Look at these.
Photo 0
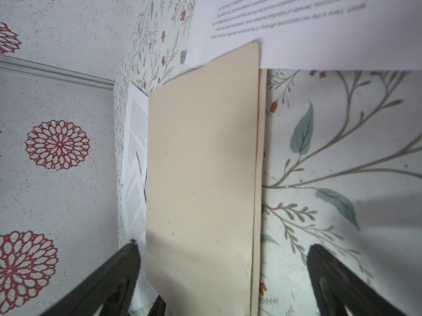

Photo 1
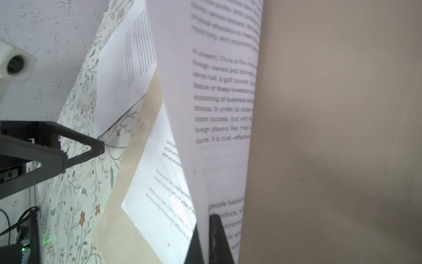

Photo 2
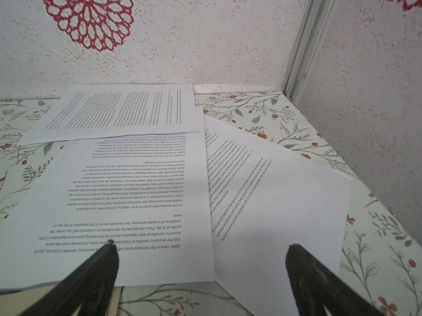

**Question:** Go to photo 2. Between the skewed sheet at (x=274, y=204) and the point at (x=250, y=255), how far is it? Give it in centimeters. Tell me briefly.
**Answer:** Straight line: 6.8 cm.

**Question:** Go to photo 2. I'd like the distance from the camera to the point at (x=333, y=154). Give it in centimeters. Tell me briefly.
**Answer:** Around 29.1 cm.

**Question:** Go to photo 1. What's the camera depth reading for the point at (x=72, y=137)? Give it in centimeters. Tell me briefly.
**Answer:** It's 21.6 cm away.

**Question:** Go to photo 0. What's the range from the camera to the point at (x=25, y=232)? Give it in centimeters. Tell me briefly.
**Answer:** Estimated at 60.8 cm.

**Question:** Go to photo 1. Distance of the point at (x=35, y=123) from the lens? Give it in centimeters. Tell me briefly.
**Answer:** The point at (x=35, y=123) sits about 20.2 cm away.

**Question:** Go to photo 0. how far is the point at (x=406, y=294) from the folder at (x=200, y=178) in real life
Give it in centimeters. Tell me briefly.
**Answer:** The distance is about 16.4 cm.

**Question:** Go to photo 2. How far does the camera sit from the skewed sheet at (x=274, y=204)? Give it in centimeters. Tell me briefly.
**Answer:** Approximately 22.1 cm.

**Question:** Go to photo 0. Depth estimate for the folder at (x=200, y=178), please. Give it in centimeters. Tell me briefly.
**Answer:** It's about 19.9 cm away.

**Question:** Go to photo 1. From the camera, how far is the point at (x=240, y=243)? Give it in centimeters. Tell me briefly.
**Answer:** Maybe 11.4 cm.

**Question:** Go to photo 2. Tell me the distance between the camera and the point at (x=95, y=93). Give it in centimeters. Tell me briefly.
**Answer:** Roughly 40.1 cm.

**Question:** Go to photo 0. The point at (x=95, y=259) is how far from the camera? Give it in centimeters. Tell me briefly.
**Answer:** About 69.5 cm.

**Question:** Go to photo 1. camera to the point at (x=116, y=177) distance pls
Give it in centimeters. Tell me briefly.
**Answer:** Roughly 22.5 cm from the viewpoint.

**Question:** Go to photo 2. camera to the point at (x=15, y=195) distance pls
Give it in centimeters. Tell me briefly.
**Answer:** 20.9 cm from the camera.

